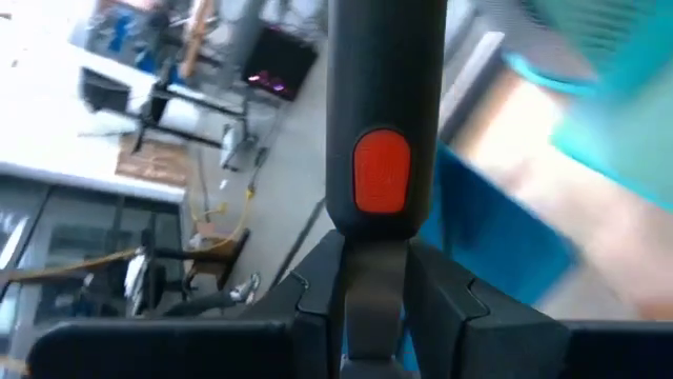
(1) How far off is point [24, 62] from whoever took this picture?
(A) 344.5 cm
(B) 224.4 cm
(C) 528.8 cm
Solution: (A)
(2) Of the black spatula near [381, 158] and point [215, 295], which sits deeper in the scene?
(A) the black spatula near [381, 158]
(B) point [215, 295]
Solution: (B)
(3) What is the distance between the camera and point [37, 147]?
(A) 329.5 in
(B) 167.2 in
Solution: (B)
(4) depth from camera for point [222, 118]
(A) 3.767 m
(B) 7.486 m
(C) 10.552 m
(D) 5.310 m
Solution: (A)
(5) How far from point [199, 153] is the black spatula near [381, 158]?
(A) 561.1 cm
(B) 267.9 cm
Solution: (A)
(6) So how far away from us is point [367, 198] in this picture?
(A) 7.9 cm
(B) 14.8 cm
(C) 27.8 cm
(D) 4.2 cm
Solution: (A)
